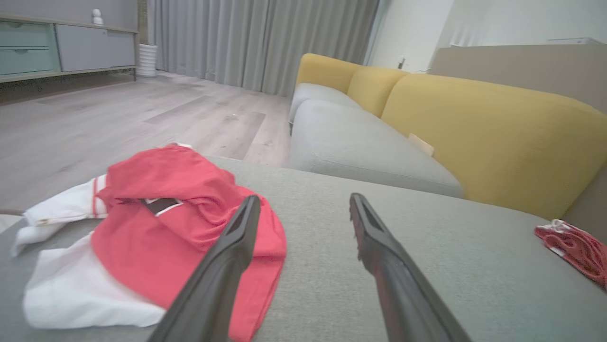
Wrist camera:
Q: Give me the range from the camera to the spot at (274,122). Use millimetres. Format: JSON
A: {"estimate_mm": 2193}
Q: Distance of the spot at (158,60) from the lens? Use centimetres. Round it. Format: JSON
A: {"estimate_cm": 334}
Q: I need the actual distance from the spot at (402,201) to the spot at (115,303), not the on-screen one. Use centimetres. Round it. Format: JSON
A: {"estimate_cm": 44}
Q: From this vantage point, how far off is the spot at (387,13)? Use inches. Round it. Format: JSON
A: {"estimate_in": 112}
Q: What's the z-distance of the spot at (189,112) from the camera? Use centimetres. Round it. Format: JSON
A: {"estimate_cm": 191}
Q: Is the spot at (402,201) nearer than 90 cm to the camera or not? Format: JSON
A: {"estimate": true}
